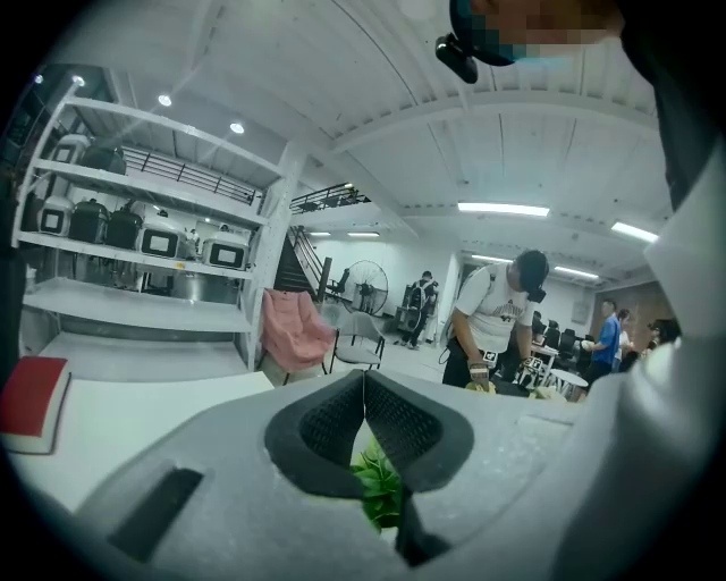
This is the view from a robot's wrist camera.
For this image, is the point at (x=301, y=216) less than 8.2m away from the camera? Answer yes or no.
yes

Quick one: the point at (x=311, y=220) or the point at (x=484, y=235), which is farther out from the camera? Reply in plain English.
My answer is the point at (x=311, y=220).

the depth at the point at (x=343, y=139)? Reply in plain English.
Looks like 1.76m.

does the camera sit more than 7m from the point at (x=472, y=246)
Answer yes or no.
no

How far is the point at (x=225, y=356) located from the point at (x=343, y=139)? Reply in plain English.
It comes to 2.82m.

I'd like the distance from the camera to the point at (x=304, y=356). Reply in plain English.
Roughly 1.42m.

